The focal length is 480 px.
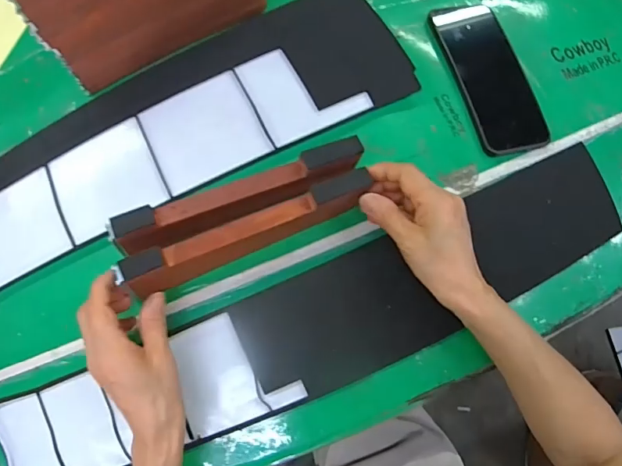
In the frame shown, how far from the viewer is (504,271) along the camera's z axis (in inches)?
15.71

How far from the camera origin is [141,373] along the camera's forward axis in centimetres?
30.3

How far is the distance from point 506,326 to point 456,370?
75 mm

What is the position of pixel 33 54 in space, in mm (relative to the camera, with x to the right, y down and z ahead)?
(-297, -209, 443)

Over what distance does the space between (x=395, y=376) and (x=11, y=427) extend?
347 millimetres

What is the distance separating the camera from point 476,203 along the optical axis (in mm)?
413

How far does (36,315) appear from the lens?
0.380 metres

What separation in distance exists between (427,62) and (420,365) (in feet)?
0.920

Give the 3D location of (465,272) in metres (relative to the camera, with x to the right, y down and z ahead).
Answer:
(0.112, 0.026, 0.333)

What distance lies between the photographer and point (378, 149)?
1.347ft

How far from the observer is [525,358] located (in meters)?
0.323

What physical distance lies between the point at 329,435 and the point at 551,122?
36.2cm

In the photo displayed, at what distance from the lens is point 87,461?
1.146 ft

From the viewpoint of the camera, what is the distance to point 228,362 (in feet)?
1.243

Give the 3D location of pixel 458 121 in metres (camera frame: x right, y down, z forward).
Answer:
(0.142, -0.105, 0.432)

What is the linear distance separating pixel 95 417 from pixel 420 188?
324mm

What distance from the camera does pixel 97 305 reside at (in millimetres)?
303
